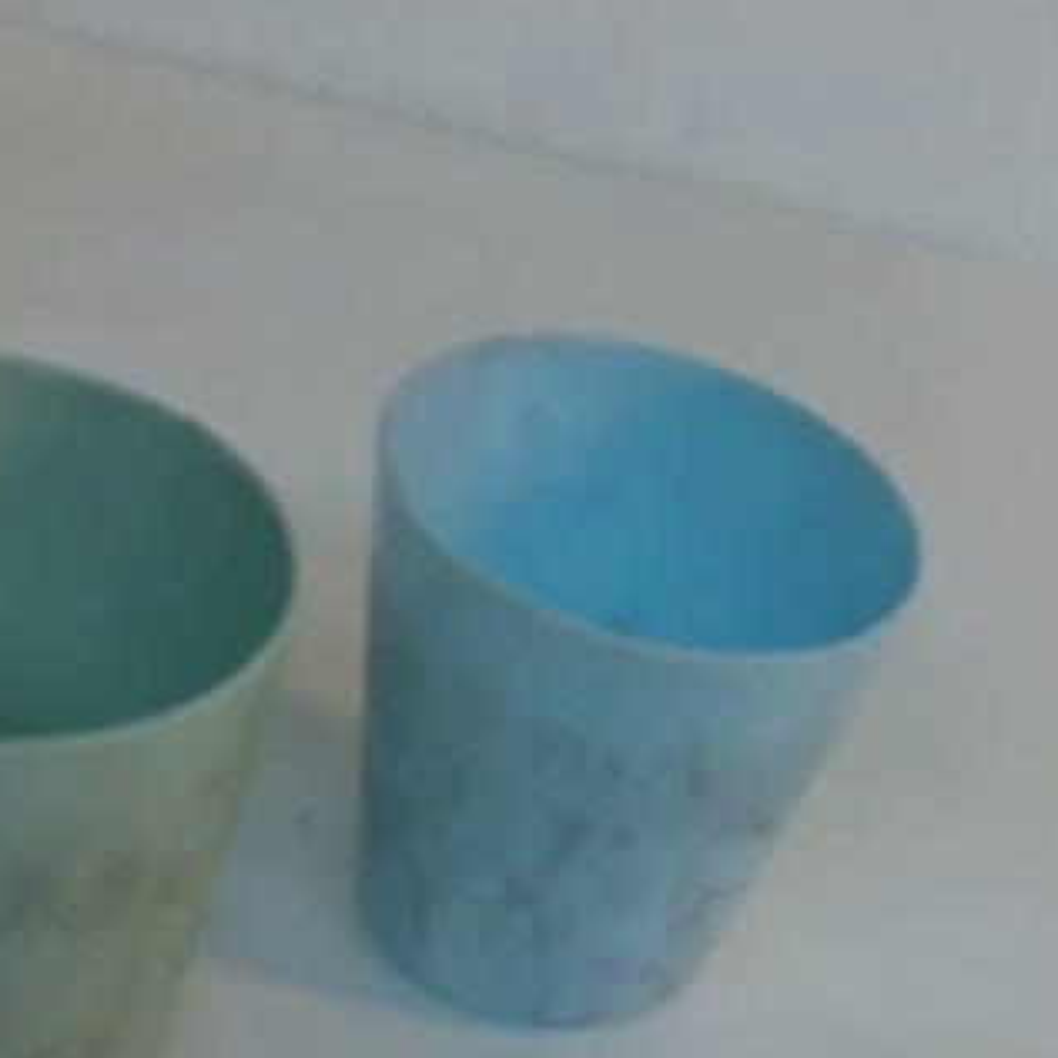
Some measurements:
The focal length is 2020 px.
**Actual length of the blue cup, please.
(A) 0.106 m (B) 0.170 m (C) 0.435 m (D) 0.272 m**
A

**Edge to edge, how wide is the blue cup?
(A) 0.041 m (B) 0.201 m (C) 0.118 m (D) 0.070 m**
D

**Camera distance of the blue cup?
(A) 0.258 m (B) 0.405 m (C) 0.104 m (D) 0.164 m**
A

